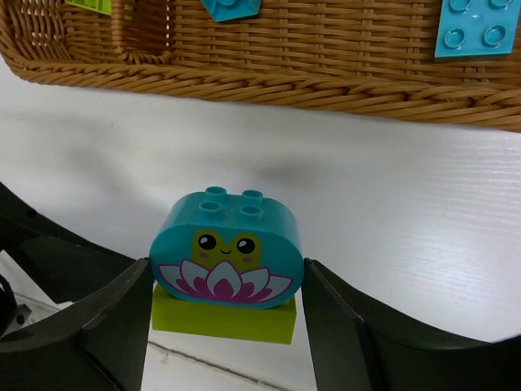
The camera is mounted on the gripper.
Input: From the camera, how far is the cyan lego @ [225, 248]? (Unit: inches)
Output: 5.5 in.
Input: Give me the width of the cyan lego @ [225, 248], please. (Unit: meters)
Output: 0.057 m.
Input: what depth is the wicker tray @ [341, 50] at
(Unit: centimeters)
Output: 21.5 cm.
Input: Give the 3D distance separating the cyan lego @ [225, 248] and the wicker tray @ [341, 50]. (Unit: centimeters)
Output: 15.1 cm.
